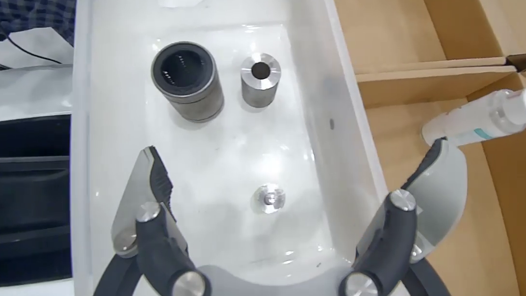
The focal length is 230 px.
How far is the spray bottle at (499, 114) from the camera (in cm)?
20.0
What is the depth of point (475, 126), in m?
0.20
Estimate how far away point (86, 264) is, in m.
0.13
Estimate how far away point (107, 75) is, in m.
0.19
